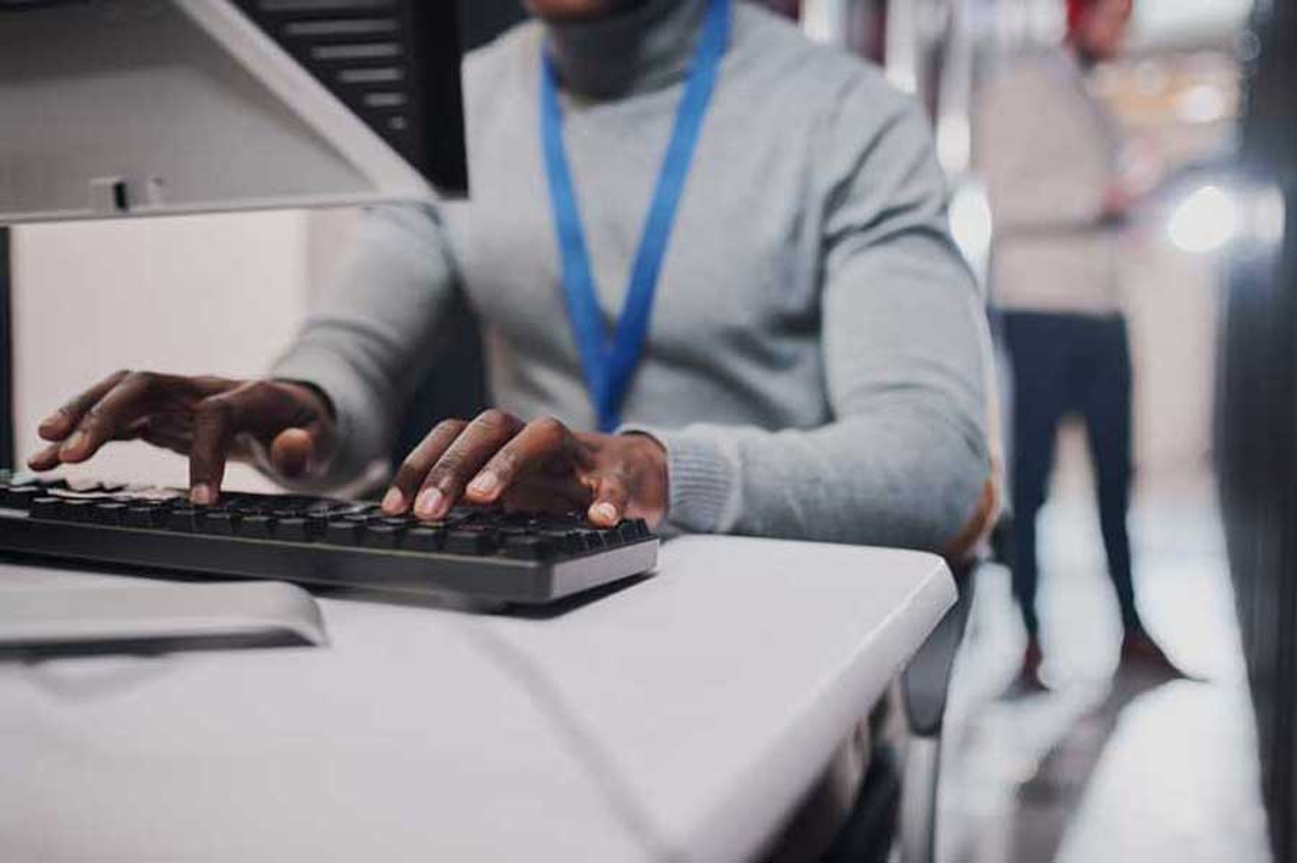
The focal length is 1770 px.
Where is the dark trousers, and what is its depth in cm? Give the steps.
Position in the image: (1039, 409)
Opposite edges: (1033, 634), (1065, 314)
Span in pixels = √((1065 − 1033)² + (634 − 314)²) = 322 px
Actual span ≈ 84.0 cm
Distance = focal length × actual span ÷ span in pixels = 1770 × 84.0 ÷ 322 = 461.7 cm
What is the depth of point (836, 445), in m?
1.680
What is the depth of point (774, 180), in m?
2.100
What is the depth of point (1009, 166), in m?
4.429
